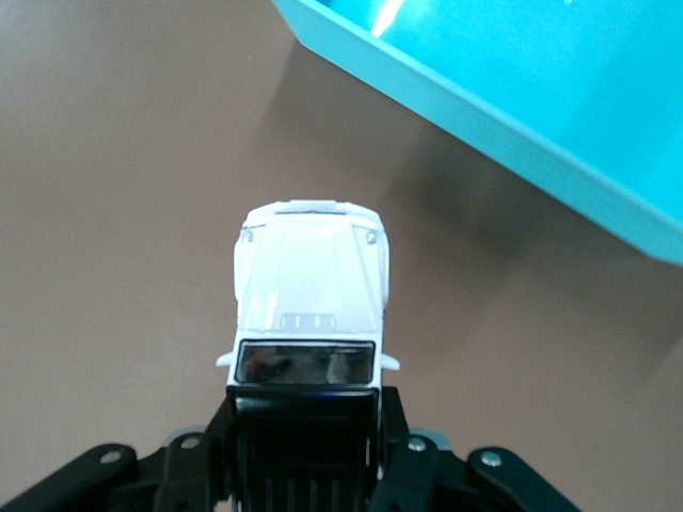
[request] the camera and the point at [303, 399] more than 20 centimetres apart?
[reply] no
[request] Check: the point at [408, 225] nearer than 23 centimetres to camera?
[reply] no
[request] With the point at [62, 472] as zero, what's the depth of the point at [110, 112]? Round it.
[reply] 19 centimetres
